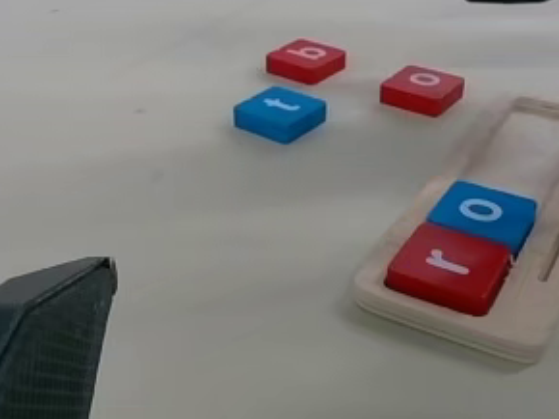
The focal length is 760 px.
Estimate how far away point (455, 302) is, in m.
0.228
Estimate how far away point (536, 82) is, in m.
0.397
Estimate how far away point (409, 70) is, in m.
0.391
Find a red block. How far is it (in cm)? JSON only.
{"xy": [457, 271], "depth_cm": 23.3}
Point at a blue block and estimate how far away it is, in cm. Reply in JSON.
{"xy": [276, 112], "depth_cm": 33.6}
